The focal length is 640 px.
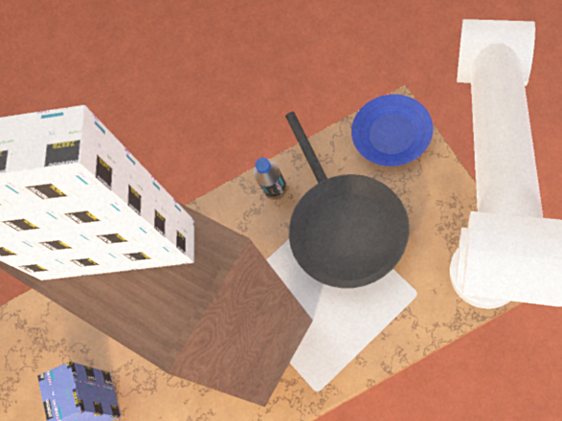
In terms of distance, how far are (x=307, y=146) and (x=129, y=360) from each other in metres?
0.565

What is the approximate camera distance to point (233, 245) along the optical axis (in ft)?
2.598

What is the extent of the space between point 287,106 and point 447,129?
57.9cm

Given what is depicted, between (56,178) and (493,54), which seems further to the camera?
(493,54)

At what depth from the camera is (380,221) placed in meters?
1.290

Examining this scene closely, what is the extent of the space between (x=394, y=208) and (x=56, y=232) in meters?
0.757

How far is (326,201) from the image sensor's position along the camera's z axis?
1.330m

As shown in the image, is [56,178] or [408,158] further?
[408,158]

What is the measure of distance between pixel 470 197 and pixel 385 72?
44.24 inches

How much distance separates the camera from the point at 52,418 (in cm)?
112.0

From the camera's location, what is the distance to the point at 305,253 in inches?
50.86

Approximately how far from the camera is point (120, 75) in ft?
8.301

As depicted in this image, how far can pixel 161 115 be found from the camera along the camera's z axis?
7.943 feet

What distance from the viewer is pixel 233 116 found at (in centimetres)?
235.5

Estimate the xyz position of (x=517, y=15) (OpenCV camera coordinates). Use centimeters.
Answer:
(85.5, -70.5, 226.7)

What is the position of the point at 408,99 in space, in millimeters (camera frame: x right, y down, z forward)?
(274, -240, 1359)
